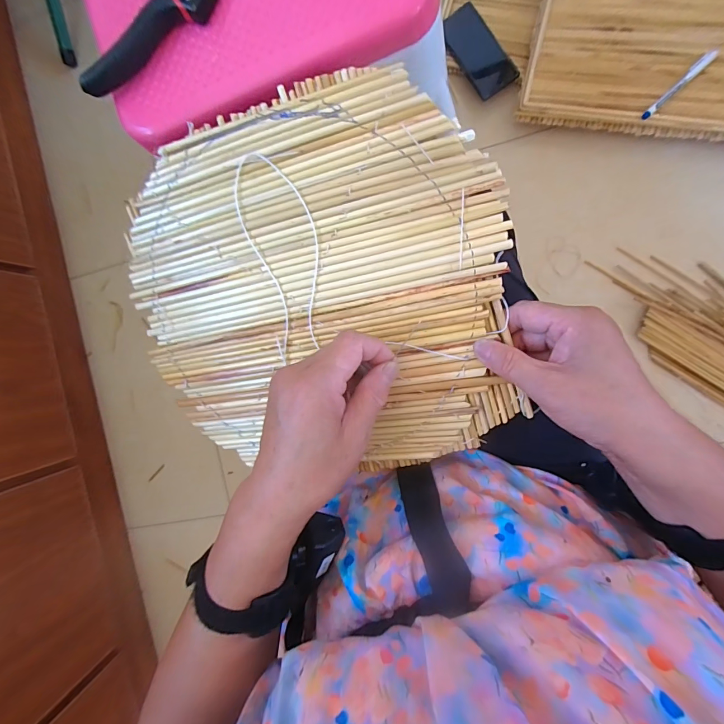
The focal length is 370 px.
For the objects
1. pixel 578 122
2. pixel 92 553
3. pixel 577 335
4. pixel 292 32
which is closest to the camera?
pixel 577 335

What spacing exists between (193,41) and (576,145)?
60.1 cm

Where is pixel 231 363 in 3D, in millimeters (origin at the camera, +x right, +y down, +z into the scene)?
(-110, 1, 310)

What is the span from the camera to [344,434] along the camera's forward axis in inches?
8.50

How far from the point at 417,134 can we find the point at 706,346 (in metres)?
0.64

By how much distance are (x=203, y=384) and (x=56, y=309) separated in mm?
629

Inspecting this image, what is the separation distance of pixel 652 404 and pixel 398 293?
165 mm

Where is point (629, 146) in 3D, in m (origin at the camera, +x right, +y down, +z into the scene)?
(0.436, -0.351, 0.596)

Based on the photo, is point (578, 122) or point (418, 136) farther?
point (578, 122)

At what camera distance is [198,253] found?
11.20 inches

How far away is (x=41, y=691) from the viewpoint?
567mm

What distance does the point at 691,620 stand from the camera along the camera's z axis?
0.580 ft

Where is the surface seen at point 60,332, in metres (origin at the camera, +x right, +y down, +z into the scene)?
(-0.594, -0.058, 0.720)

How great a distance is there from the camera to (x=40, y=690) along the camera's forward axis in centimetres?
56.6

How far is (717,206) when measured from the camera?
594mm

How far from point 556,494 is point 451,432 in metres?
0.11

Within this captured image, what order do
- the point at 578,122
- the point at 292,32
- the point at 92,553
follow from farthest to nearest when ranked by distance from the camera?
the point at 92,553, the point at 578,122, the point at 292,32

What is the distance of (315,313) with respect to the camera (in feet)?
0.91

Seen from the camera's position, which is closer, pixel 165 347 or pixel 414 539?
pixel 414 539

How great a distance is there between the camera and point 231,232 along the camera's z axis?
275 mm

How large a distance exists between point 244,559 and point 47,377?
694mm

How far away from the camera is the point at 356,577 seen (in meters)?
0.28

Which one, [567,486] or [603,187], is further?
[603,187]
